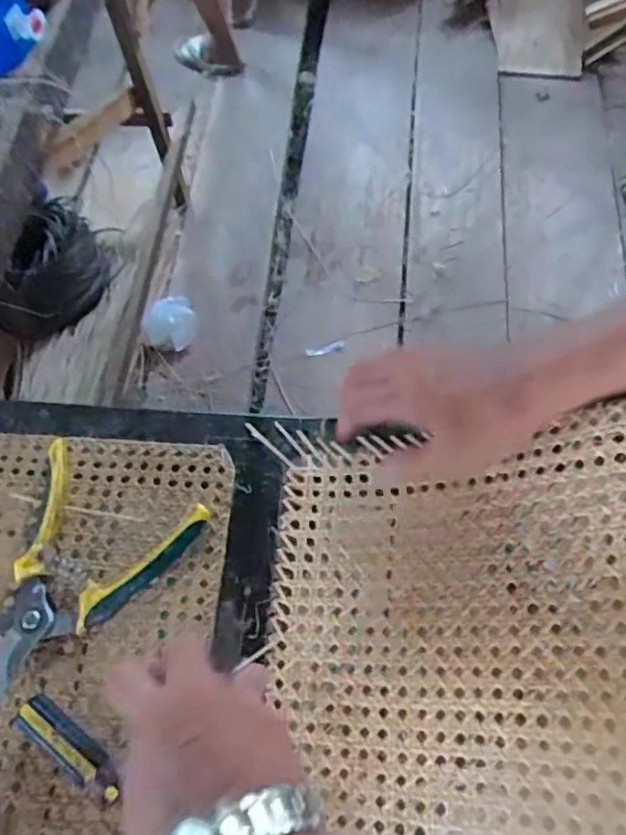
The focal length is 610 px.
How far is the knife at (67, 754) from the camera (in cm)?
39.3
